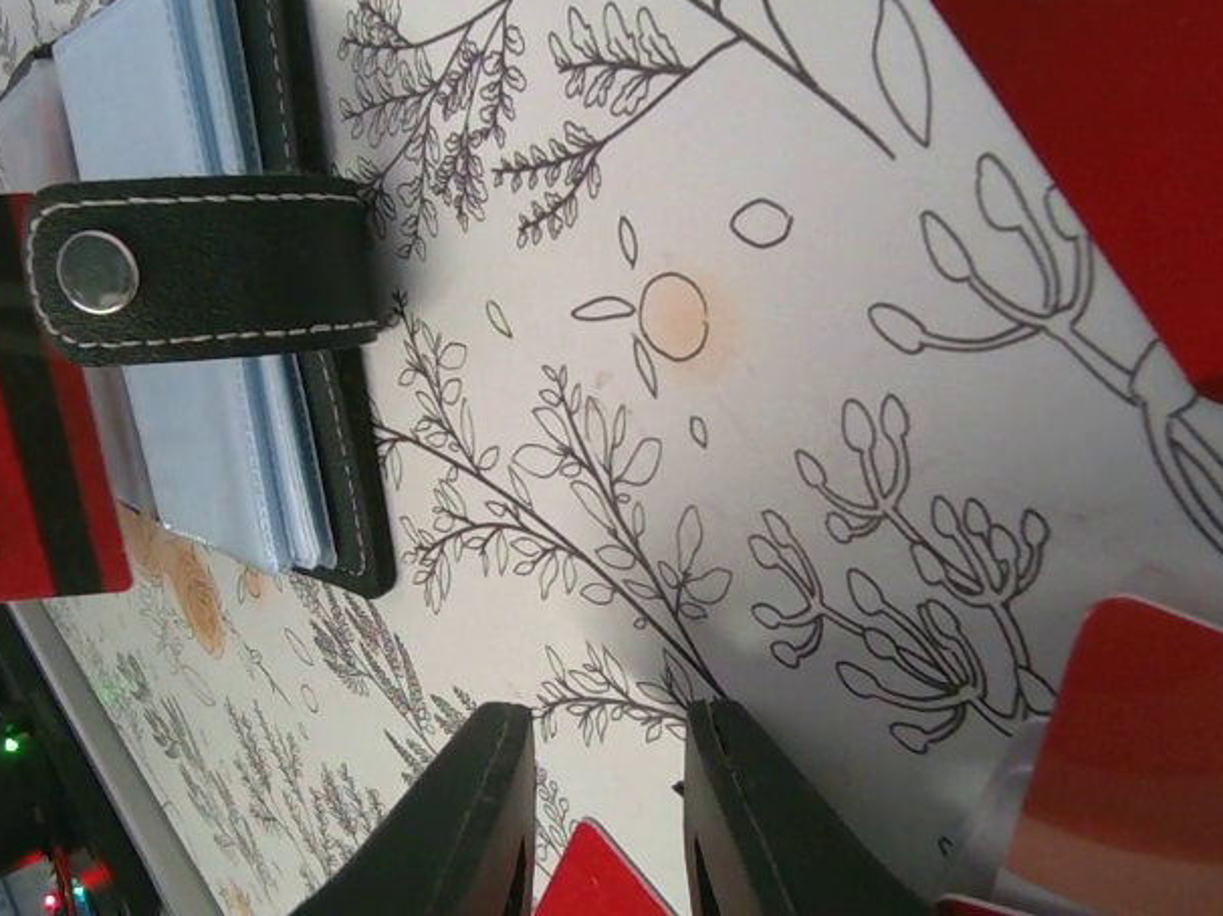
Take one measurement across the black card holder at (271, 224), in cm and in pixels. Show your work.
Physical size ~ 3.9 cm
Edges: (41, 321), (368, 257)
Apparent size = sqrt((368 - 41)**2 + (321 - 257)**2) = 333 px
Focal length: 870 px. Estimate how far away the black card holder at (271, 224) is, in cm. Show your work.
Distance = focal length * physical size / apparent size = 870 * 3.9 / 333 = 10.2 cm
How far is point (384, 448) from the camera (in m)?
0.133
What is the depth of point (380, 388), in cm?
12.9
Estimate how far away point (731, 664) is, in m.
0.092
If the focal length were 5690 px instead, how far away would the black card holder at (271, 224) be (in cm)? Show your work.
Distance = focal length * physical size / apparent size = 5690 * 3.9 / 333 = 66.6 cm
